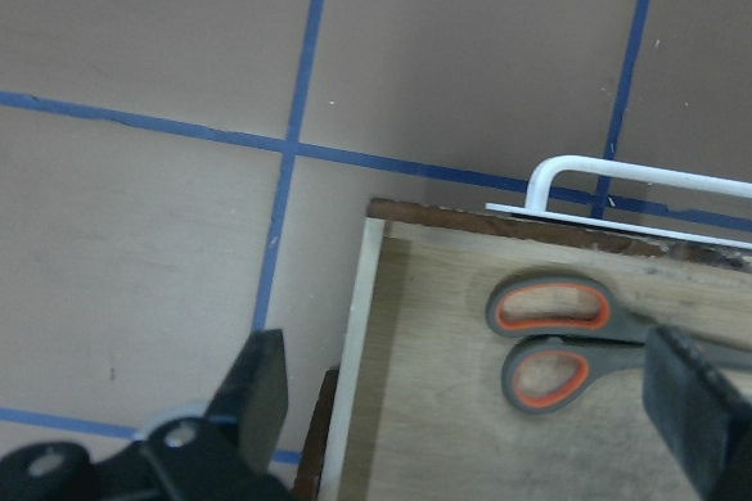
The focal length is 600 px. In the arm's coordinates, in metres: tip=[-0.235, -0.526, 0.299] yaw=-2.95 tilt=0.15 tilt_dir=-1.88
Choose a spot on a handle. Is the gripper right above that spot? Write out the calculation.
Handle: pixel (541, 179)
Where the gripper would land: (430, 246)
Offset right in the picture: about 0.056 m
Offset up in the picture: about 0.033 m
Picture right, in the arm's axes = (cos(yaw), sin(yaw)) = (cos(-2.95), sin(-2.95)) = (-0.982, -0.190)
Picture up, in the arm's axes = (-sin(yaw), cos(yaw)) = (0.190, -0.982)
Move = offset right * picture right + offset up * picture up = 0.056 * (-0.982, -0.190) + 0.033 * (0.190, -0.982) = (-0.049, -0.043) m
New position = tip + move = (-0.235, -0.526) + (-0.049, -0.043) = (-0.284, -0.569) m
Length of the move = sqrt((-0.049)^2 + (-0.043)^2) = 0.065 m
Lined up (within 0.02 m)? 0.065 >= 0.02, so no
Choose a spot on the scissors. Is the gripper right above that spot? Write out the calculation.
Scissors: pixel (584, 334)
Where the gripper would land: (430, 246)
Offset right in the picture: about 0.087 m
Offset up in the picture: about -0.056 m
Picture right, in the arm's axes = (cos(yaw), sin(yaw)) = (cos(-2.95), sin(-2.95)) = (-0.982, -0.190)
Picture up, in the arm's axes = (-sin(yaw), cos(yaw)) = (0.190, -0.982)
Move = offset right * picture right + offset up * picture up = 0.087 * (-0.982, -0.190) + (-0.056) * (0.190, -0.982) = (-0.096, 0.038) m
New position = tip + move = (-0.235, -0.526) + (-0.096, 0.038) = (-0.331, -0.488) m
Length of the move = sqrt((-0.096)^2 + 0.038^2) = 0.103 m
Lined up (within 0.02 m)? 0.103 >= 0.02, so no
